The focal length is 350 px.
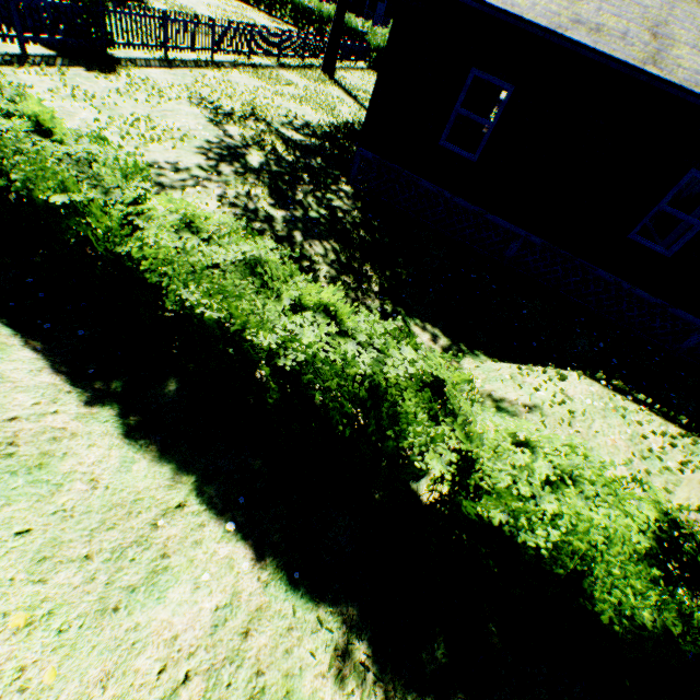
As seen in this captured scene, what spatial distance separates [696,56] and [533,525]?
9.01 metres

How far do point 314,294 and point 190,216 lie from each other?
6.17ft

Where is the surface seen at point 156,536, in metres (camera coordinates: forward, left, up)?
(3.21, 1.77, -1.71)

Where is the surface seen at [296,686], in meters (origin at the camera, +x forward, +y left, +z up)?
(2.85, 0.43, -2.73)

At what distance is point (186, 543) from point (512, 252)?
970 centimetres

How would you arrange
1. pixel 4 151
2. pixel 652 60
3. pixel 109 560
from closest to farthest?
1. pixel 109 560
2. pixel 4 151
3. pixel 652 60

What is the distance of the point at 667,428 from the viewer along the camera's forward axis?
6.17 metres

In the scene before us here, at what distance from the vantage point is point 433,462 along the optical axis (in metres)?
2.81

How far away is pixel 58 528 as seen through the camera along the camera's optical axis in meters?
2.83

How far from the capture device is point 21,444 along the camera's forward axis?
122 inches

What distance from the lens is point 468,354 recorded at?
21.8 feet

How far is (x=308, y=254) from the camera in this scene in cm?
732

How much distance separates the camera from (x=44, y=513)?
286 centimetres

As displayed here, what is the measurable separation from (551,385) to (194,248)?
5.83 metres

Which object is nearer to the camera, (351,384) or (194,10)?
(351,384)

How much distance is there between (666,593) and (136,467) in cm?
467

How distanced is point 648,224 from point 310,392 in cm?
1760

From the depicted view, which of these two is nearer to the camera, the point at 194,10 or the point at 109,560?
the point at 109,560

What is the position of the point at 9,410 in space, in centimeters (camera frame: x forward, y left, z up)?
(325, 316, -56)

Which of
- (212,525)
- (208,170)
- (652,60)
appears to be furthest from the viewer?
(208,170)

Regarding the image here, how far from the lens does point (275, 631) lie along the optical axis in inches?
121

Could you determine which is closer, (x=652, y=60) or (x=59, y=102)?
(x=652, y=60)

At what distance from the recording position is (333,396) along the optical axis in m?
3.21
